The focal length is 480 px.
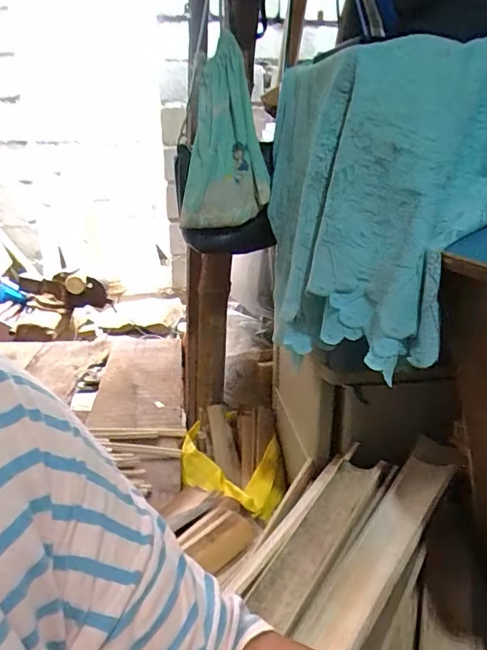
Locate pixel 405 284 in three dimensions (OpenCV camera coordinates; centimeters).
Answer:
(18.0, -4.5, 53.4)

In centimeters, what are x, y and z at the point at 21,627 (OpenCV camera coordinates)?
(-8.8, 12.0, 19.1)

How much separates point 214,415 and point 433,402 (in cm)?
56.2

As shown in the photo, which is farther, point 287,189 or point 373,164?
point 287,189

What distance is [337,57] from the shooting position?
64.0 cm

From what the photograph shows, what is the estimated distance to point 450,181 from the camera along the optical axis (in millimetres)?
542

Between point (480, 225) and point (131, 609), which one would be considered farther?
point (480, 225)

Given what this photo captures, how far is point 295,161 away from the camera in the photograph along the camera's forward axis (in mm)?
765

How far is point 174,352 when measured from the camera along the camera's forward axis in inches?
62.99

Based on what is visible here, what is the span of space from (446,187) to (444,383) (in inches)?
11.76

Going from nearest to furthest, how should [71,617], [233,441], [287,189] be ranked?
[71,617] < [287,189] < [233,441]

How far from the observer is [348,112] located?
0.59 m

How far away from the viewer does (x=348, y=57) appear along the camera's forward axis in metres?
0.63

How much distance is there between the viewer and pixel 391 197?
1.851 ft

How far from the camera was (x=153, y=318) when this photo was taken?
8.547ft

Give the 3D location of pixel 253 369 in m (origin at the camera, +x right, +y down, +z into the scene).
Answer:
(0.027, 0.114, 1.246)

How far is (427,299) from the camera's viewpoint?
1.705 feet

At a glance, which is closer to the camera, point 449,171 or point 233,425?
point 449,171

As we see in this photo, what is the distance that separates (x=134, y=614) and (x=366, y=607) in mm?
429

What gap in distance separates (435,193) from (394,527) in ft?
1.38

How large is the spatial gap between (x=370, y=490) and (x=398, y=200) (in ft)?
1.31

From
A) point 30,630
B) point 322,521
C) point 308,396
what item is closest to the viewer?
point 30,630

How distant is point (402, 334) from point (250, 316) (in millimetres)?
757
